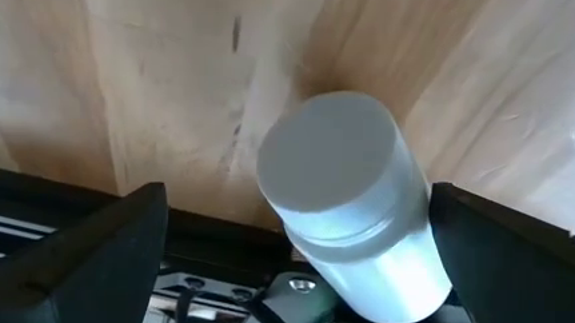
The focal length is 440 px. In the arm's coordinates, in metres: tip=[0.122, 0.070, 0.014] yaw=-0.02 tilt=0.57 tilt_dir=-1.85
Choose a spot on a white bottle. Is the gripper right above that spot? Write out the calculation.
White bottle: pixel (343, 186)
Going straight down, the gripper lands at: (306, 198)
Offset right in the image ≈ 0.007 m
Offset up in the image ≈ 0.013 m
Image right, in the arm's axes = (cos(yaw), sin(yaw)) = (cos(-0.02), sin(-0.02)) = (1.000, -0.020)
Image up, in the arm's axes = (-sin(yaw), cos(yaw)) = (0.020, 1.000)
Move = offset right · image right + offset up · image up = 0.007 · (1.000, -0.020) + 0.013 · (0.020, 1.000) = (0.007, 0.013) m
Target = tip + move = (0.122, 0.070) + (0.007, 0.013) = (0.129, 0.083) m
Length of the move = √(0.007² + 0.013²) = 0.015 m
Lined up (within 0.02 m)? 0.015 < 0.02, so yes
